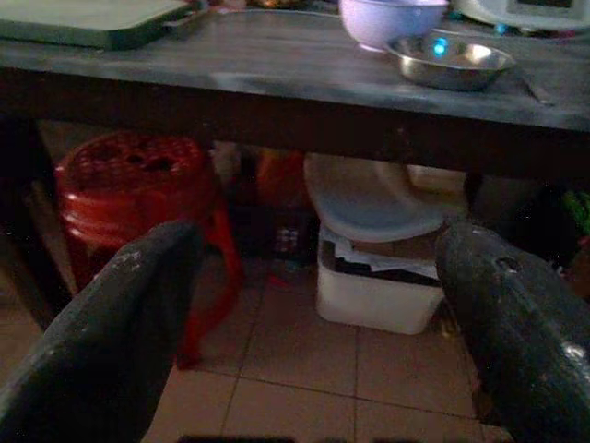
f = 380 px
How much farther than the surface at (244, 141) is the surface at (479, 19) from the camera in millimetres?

About 253 mm

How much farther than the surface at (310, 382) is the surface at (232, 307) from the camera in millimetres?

About 139 mm

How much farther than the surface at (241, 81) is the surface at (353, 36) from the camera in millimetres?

About 92 mm

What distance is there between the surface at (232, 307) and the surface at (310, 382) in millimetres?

About 288 mm

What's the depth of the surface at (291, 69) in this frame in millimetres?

About 411 mm

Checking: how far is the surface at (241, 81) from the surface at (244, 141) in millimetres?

About 70 mm

